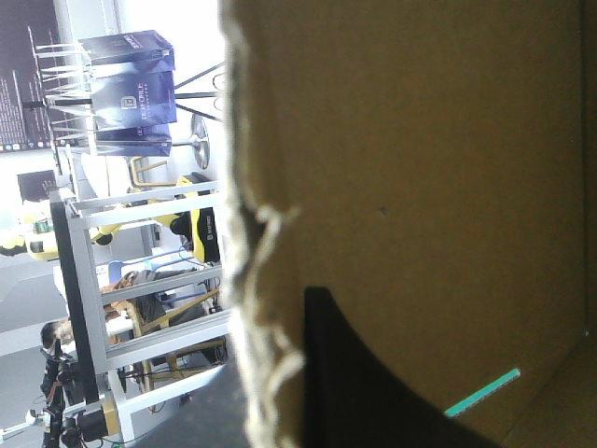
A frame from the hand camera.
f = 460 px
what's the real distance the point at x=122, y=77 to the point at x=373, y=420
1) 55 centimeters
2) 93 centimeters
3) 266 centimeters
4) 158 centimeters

3)

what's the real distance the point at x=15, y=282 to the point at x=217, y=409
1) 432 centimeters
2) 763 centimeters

1)

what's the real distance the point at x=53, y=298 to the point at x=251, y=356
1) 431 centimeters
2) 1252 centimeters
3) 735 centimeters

1)

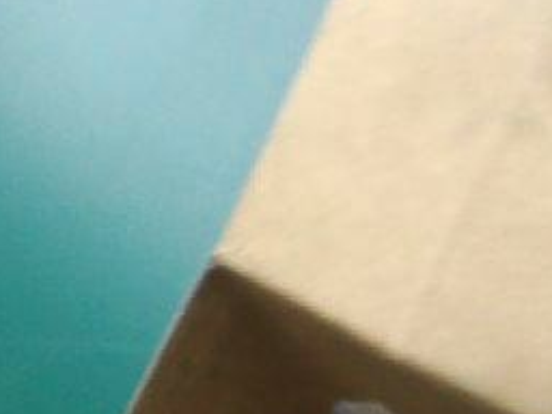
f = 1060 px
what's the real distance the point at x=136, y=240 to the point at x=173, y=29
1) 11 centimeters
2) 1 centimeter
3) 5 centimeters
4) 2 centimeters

1)

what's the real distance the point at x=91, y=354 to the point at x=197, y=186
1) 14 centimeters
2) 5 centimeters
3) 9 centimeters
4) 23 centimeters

3)

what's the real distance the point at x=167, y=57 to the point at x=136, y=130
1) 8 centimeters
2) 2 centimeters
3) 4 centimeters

3)

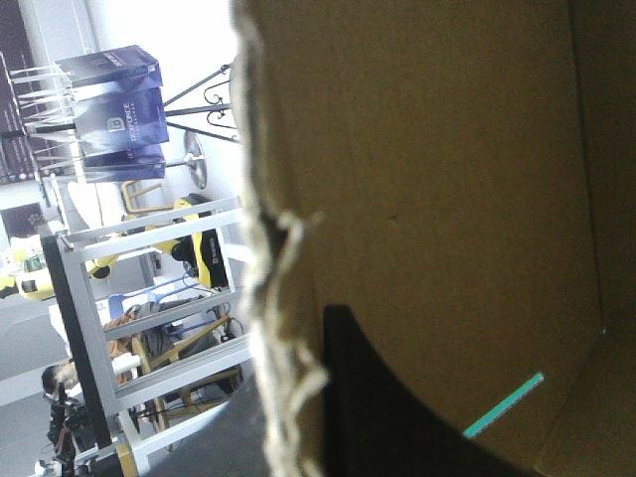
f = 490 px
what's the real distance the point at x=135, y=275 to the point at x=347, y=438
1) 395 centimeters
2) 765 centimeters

1)

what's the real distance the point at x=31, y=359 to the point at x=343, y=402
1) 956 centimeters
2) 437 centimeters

2)

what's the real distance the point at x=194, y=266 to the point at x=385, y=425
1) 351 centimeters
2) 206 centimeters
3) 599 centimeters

1)

